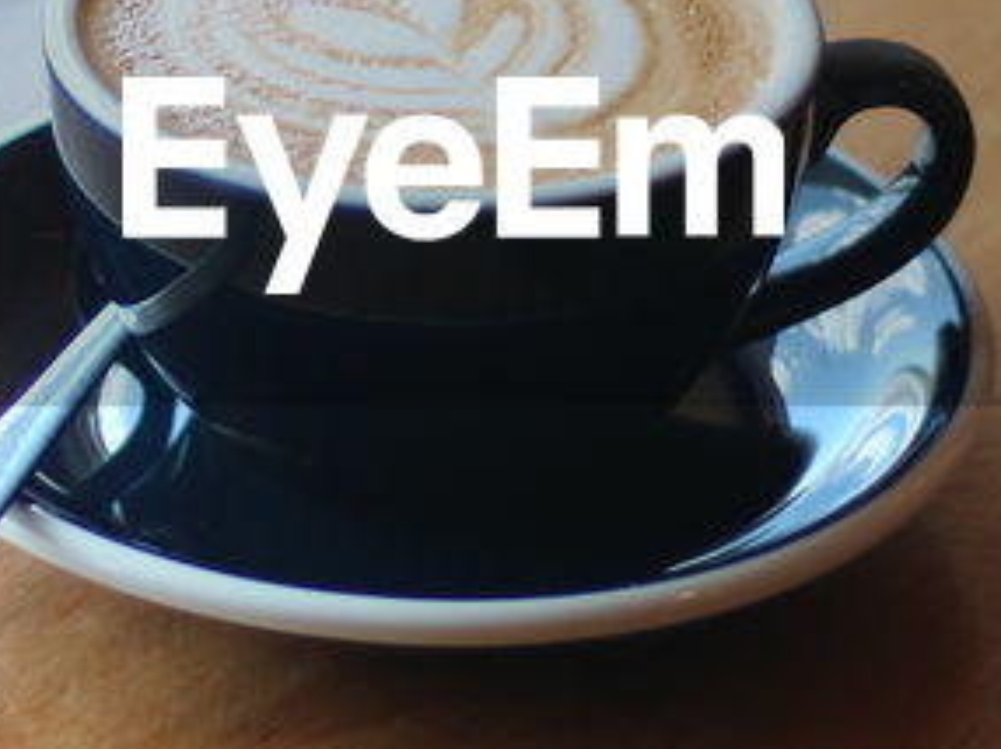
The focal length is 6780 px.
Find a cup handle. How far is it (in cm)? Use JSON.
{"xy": [901, 204], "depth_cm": 92.7}
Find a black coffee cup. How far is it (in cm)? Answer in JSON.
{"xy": [491, 281], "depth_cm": 88.8}
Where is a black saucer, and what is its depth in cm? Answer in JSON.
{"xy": [449, 540], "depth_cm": 91.4}
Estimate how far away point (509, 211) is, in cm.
88.4
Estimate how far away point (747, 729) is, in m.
0.916
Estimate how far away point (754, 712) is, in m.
0.919
